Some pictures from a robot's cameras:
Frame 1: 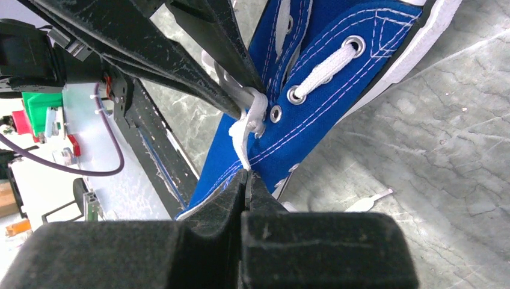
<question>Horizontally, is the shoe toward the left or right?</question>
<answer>right</answer>
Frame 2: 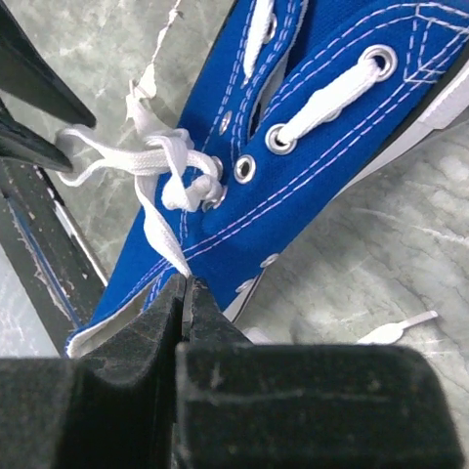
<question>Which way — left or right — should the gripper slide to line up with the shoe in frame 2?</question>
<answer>right</answer>
